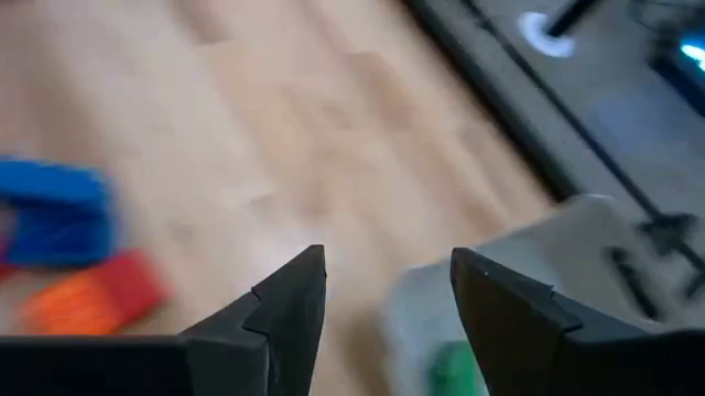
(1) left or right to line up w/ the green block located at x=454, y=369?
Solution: Right
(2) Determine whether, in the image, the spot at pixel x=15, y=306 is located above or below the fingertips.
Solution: Below
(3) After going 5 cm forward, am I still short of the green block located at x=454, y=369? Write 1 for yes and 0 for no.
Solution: 1
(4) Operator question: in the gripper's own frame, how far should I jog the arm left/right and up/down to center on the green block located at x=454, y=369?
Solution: 5.1 cm to the right; 12.5 cm down
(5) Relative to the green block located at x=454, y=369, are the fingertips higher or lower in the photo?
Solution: Higher
